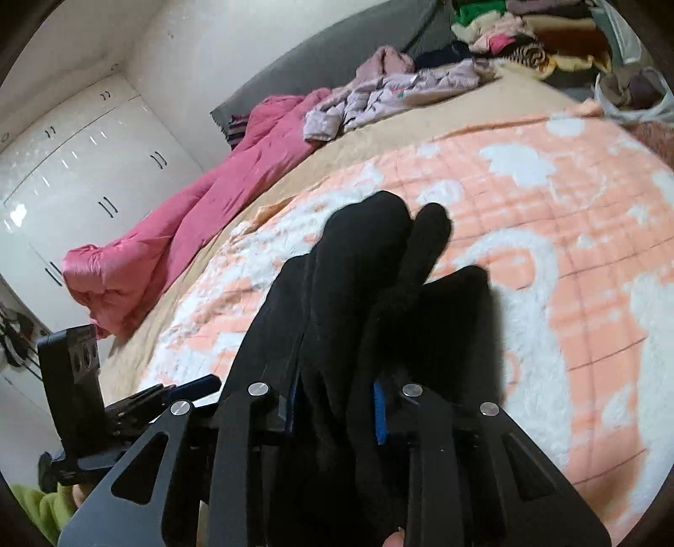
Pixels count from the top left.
Query: What's the z-distance of pixel x=489, y=132 from the camera (cm)? A rough figure will do.
Result: 35 centimetres
Query: Pick the farther one: pixel x=287, y=77 or pixel x=139, y=173.
Result: pixel x=139, y=173
Query: distance from camera to pixel x=431, y=138 (cm)? A rough figure will do.
Result: 44 centimetres
